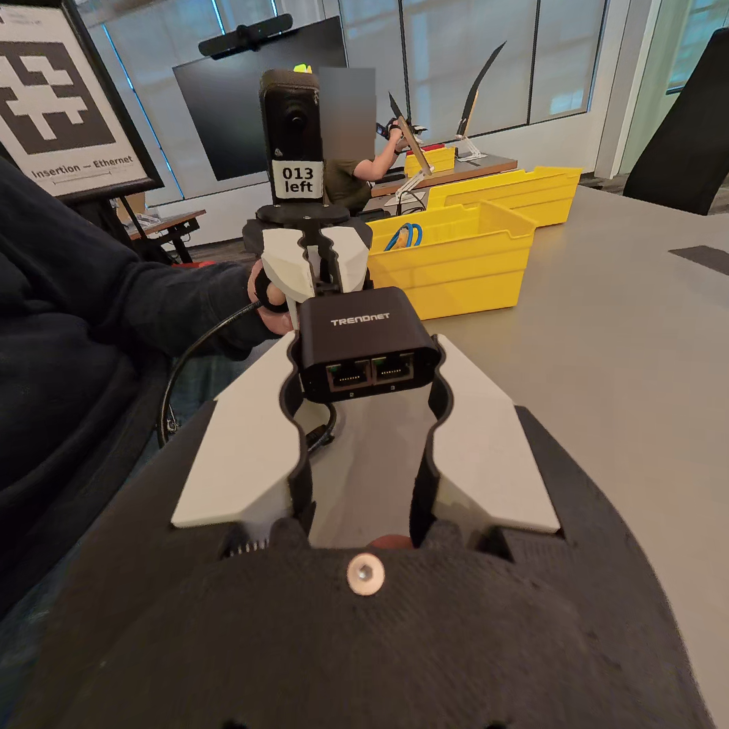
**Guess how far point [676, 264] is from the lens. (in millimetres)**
421mm

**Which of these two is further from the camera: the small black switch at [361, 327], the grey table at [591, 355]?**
The grey table

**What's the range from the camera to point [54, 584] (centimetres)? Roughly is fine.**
23cm

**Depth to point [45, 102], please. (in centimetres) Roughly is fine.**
56cm

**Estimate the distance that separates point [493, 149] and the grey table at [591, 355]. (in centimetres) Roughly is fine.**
515cm

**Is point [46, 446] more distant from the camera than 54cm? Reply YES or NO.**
NO

